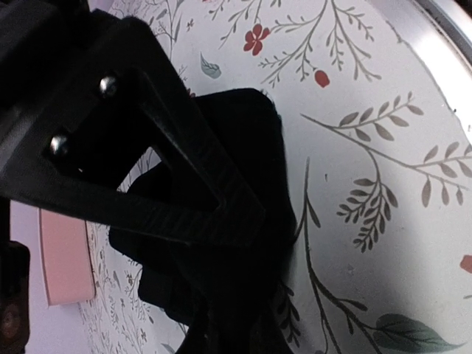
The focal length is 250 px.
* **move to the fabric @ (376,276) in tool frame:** Right by 1.9 in, up by 0.9 in and back by 0.5 in.
